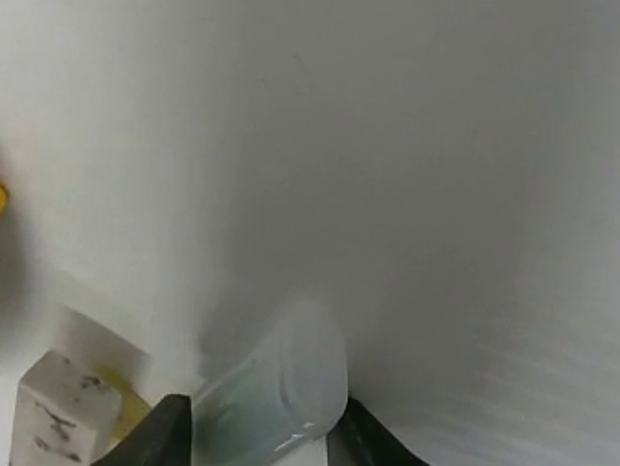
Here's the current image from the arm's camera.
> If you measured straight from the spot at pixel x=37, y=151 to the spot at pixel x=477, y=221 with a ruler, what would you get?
About 3.2 inches.
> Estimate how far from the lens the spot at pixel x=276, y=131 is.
About 4.4 inches.
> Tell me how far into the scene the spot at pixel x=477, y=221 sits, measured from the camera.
About 4.2 inches.
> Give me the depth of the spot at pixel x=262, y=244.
About 5.0 inches.
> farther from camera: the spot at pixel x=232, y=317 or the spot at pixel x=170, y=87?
The spot at pixel x=232, y=317.
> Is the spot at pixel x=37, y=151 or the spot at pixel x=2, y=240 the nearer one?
The spot at pixel x=37, y=151.
